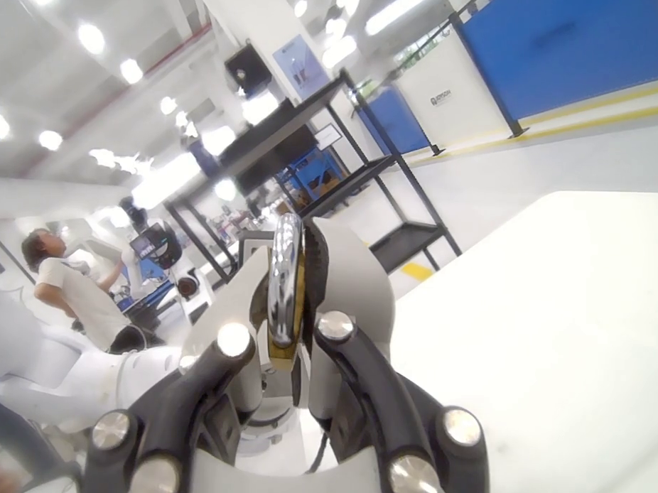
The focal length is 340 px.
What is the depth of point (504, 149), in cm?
287.1
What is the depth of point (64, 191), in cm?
497.7
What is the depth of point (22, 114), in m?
3.600
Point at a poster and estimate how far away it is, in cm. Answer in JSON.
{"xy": [303, 70], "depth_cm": 267.3}
